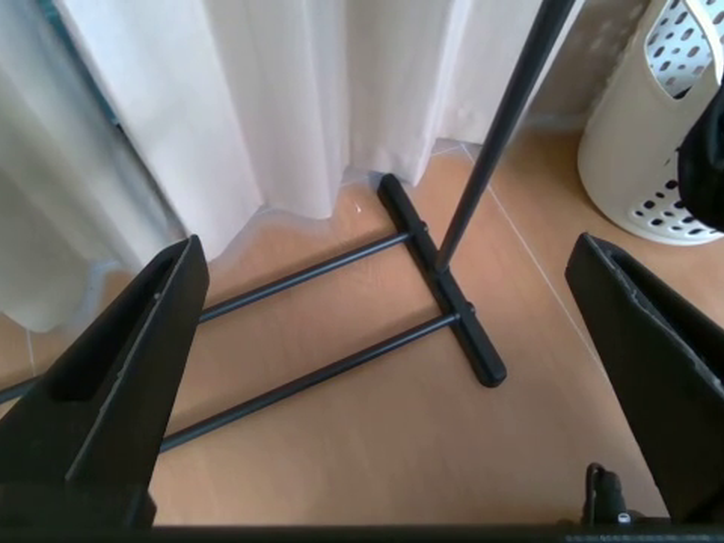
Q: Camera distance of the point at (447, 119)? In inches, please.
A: 35.6
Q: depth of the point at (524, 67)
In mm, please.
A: 425
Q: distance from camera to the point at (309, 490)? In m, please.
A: 0.710
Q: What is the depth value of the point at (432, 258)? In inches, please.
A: 32.8
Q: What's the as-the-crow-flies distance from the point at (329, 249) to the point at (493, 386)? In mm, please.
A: 357
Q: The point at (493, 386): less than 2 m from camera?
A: yes
